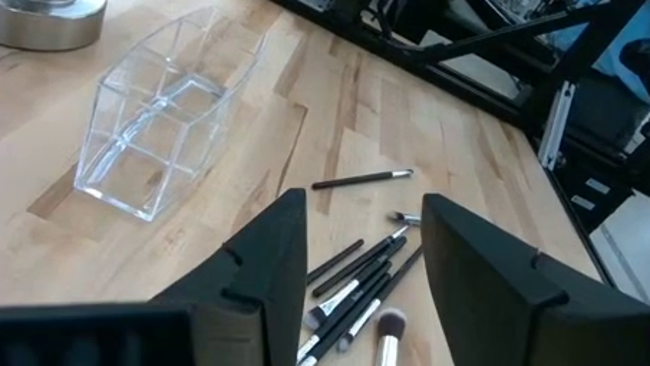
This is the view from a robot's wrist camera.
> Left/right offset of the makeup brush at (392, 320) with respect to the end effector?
Right 3 cm.
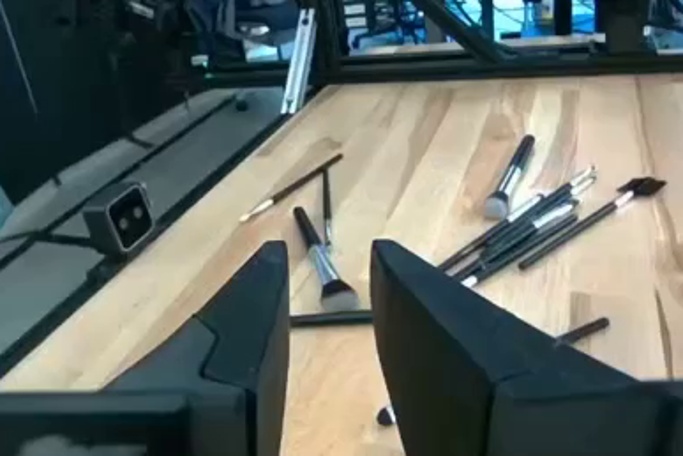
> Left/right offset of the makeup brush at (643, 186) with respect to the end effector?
Right 26 cm.
